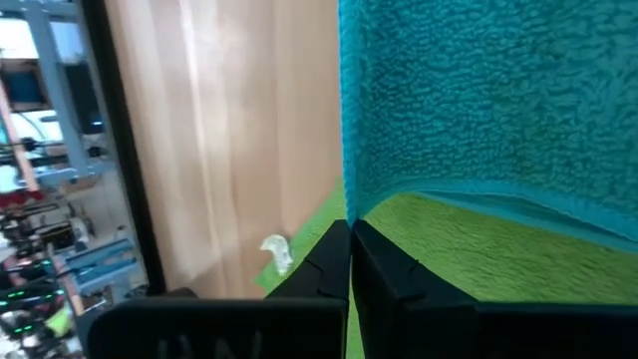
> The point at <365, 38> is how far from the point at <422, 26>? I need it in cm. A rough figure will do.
2 centimetres
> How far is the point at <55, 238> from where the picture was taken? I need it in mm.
3468 millimetres
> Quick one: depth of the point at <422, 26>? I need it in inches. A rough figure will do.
4 inches
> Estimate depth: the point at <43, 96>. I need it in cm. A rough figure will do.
239 centimetres
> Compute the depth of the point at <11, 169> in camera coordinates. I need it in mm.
2405 millimetres
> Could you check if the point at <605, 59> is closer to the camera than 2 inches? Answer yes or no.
no
